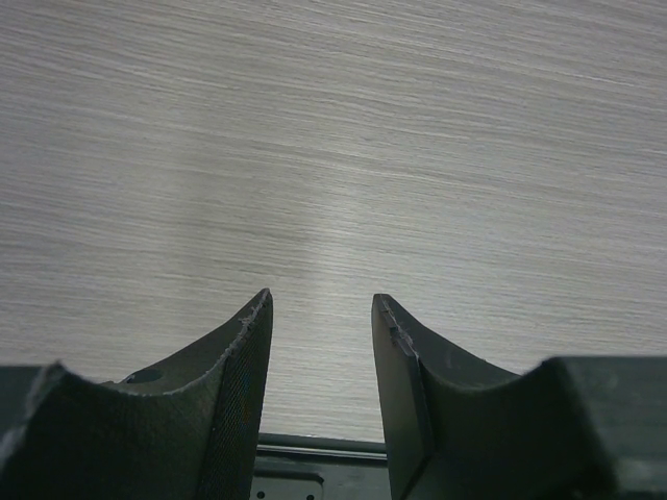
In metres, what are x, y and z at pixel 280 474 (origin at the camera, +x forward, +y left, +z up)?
(0.335, 0.044, -0.183)

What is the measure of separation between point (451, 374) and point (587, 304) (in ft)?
1.12

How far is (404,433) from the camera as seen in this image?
0.289 feet

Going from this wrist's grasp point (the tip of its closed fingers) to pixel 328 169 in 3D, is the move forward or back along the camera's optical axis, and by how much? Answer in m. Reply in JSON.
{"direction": "forward", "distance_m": 0.173}

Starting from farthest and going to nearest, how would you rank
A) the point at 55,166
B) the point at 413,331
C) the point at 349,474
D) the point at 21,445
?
the point at 349,474, the point at 55,166, the point at 413,331, the point at 21,445

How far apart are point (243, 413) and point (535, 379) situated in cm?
7.1

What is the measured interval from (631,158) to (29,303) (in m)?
0.50

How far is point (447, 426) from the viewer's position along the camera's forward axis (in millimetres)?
61

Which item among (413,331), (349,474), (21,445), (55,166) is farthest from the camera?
(349,474)

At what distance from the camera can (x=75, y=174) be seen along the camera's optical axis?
30.1cm

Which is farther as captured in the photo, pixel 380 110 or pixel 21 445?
pixel 380 110

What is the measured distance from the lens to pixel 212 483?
7.4cm

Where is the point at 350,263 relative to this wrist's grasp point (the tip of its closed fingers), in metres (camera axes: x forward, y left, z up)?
(0.180, -0.016, 0.010)

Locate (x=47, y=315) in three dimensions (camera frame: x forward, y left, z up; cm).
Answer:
(30.5, 21.7, -4.7)

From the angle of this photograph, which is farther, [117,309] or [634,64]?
[634,64]

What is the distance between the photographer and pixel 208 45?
0.31 metres

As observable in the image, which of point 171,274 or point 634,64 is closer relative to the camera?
point 171,274

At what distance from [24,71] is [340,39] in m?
0.23

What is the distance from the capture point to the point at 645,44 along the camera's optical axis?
0.34 meters

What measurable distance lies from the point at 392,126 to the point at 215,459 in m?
0.29

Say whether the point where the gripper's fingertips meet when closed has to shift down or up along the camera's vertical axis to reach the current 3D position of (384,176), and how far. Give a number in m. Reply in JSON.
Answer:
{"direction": "up", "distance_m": 0.079}

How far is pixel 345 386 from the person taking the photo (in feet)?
1.10

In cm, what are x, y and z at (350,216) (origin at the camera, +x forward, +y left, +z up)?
(32.6, -1.3, 2.9)

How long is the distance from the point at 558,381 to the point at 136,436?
4.6 centimetres

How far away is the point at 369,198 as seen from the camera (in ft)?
1.07

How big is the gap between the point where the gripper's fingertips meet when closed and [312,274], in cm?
17.7

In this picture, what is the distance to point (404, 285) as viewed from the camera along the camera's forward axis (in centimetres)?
33.5
